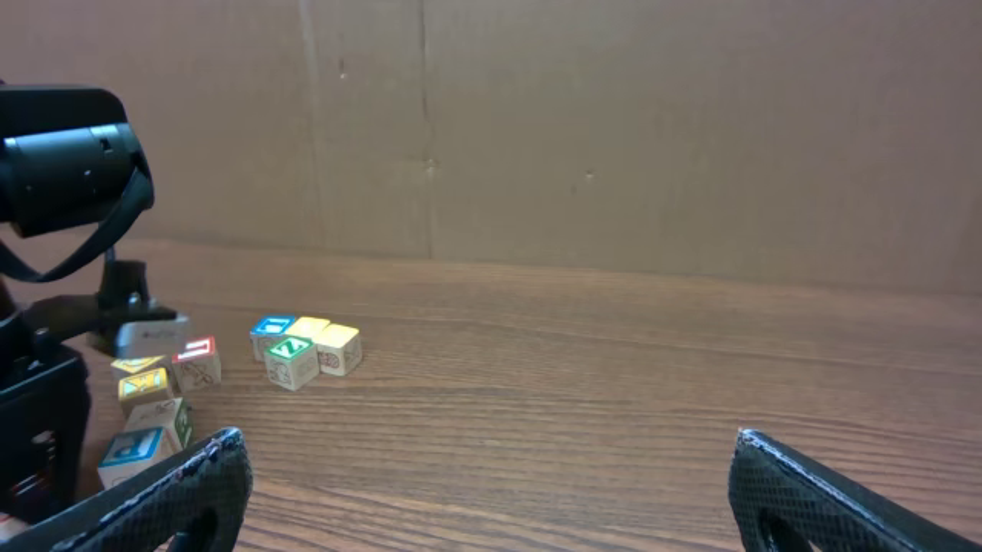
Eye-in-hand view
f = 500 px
> If you read the photo like a line of English text, does the small wooden block at (292, 370) come after or before the middle?
Before
> From the camera's viewpoint, should the yellow block at (309, 327) be moved right or left to close the sideways gap to the pale block at (138, 450)?
Left
> If each object's y is its pixel distance from the top edge of the image, which is nearer zero, the yellow block at (309, 327) or the pale block at (138, 450)?
The yellow block
> Drag the small wooden block at (292, 370) horizontally toward the nearest side edge of the frame. Which of its sides is at the back, right or left?
Right
